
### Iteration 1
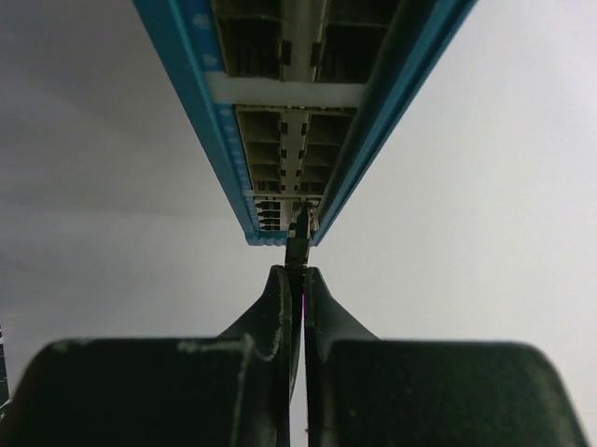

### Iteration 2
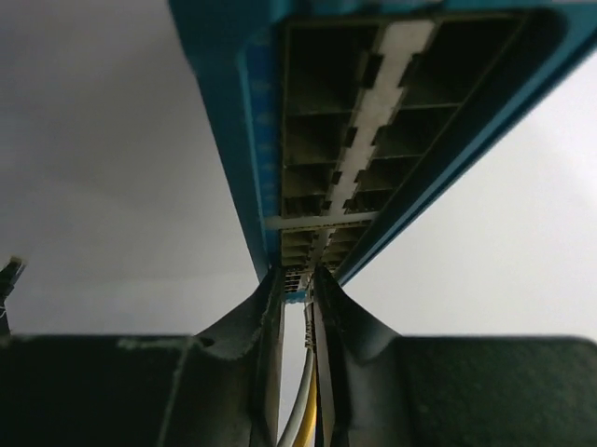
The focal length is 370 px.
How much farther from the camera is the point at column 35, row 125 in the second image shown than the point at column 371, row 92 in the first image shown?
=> 10.3 inches
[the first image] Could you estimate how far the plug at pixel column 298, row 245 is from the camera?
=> 5.5 inches
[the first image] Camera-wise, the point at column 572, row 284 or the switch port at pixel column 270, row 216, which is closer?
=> the switch port at pixel column 270, row 216
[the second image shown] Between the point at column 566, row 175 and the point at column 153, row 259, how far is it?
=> 17.2 inches
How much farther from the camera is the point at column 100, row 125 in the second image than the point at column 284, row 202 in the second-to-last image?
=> 8.2 inches
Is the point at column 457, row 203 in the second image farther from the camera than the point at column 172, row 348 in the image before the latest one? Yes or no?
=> yes
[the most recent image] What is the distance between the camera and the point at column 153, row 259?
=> 14.0 inches
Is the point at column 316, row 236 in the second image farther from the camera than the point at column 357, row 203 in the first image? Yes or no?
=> no
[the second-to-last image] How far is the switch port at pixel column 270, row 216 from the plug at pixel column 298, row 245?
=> 0.7 inches
